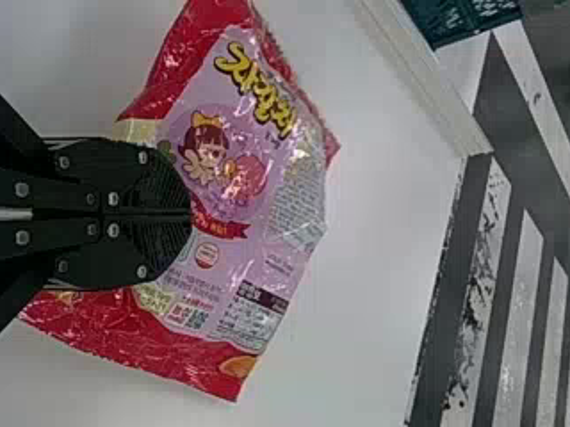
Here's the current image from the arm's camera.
Could you check which is nearer to the camera, the spot at pixel (x=554, y=370) or the spot at pixel (x=77, y=114)? The spot at pixel (x=77, y=114).
How far away does the spot at pixel (x=369, y=162) sit from the point where this was shot? Give it in cm. Round it. ~42 centimeters.
What's the depth of the spot at pixel (x=4, y=82) in this frame? Give it in cm. Round it. ~22 centimeters.
Which is further into the scene, the spot at pixel (x=11, y=24) or the spot at pixel (x=567, y=32)? The spot at pixel (x=567, y=32).
